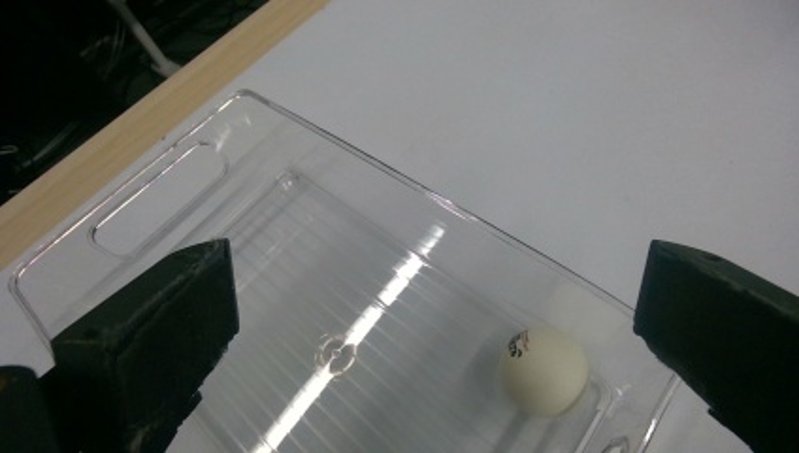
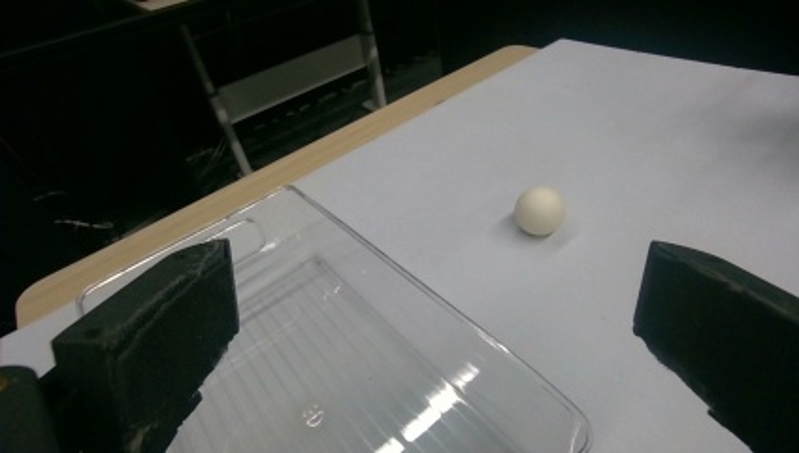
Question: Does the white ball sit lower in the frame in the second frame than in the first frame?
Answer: no

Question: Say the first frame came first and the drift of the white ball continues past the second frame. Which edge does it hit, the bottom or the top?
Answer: the top

